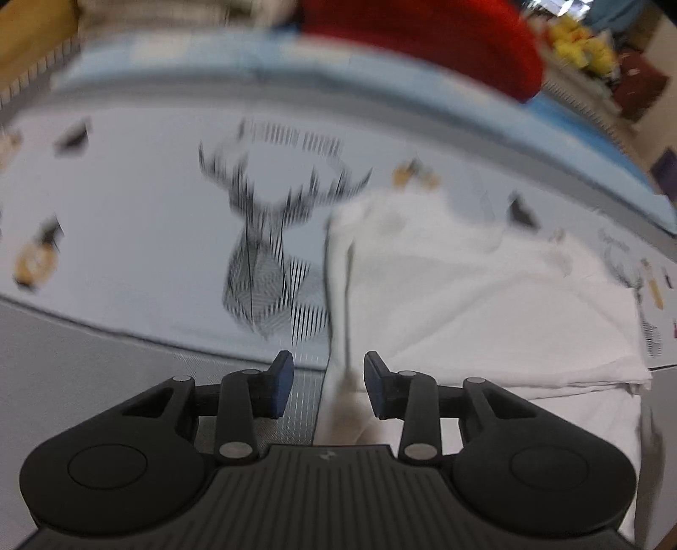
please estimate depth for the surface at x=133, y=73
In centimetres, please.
36.2cm

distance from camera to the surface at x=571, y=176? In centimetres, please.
48.2cm

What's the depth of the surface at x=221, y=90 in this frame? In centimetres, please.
36.8cm

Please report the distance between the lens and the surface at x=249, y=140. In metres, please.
0.322m

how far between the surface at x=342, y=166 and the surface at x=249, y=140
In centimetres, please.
11.0cm

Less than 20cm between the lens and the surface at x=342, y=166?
Nope

